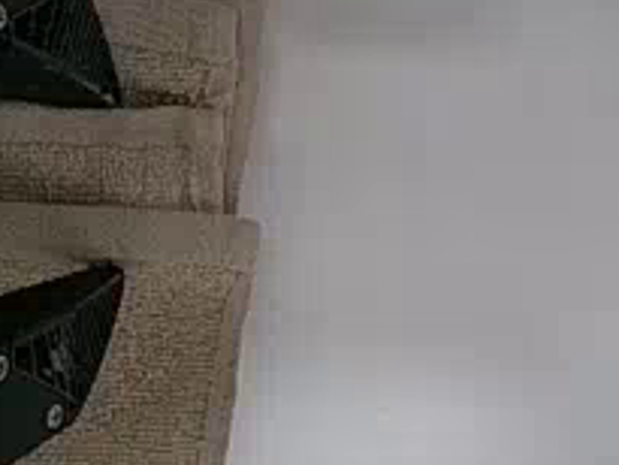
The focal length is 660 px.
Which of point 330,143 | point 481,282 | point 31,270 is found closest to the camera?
point 31,270

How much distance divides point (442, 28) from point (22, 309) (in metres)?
0.176

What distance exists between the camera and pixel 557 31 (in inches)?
10.45

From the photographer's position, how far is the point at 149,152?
0.202m

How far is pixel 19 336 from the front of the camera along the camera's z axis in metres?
0.151

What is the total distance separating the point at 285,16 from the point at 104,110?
72 millimetres

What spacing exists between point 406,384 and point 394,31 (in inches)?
6.19

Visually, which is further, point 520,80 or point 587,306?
point 587,306

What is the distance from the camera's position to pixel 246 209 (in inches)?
9.68

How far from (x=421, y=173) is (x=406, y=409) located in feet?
0.370

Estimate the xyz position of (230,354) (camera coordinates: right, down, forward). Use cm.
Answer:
(-2.6, 4.1, 22.5)

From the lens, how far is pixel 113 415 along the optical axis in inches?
8.55

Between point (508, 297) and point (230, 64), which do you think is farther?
point (508, 297)

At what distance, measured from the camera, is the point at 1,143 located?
0.190m

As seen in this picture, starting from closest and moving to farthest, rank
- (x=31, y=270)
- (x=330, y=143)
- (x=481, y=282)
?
1. (x=31, y=270)
2. (x=330, y=143)
3. (x=481, y=282)

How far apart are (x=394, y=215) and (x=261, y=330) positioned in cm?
7.1

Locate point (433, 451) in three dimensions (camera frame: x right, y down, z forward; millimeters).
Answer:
(61, 106, 322)

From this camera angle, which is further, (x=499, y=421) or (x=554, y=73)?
(x=499, y=421)

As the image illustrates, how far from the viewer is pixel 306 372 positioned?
0.280 metres

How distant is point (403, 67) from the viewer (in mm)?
247

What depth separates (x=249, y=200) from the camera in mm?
245

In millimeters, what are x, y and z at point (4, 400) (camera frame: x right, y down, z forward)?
(-65, 36, 147)

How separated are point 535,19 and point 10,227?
20.9 centimetres
